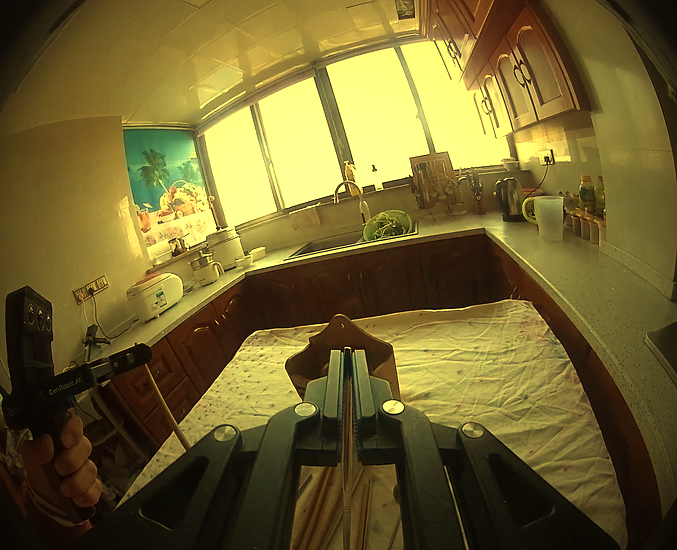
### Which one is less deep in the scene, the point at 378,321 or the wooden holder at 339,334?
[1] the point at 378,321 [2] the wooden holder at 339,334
2

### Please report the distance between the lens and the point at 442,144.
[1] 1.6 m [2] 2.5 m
1

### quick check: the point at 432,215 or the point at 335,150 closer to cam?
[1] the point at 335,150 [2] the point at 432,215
2

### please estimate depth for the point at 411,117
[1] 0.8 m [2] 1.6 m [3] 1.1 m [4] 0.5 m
2

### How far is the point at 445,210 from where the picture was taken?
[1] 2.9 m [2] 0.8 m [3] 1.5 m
3

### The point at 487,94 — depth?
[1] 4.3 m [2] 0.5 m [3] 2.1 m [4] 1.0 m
4

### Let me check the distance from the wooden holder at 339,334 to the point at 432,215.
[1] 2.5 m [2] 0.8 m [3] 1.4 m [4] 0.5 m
3

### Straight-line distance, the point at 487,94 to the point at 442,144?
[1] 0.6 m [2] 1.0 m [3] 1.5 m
1

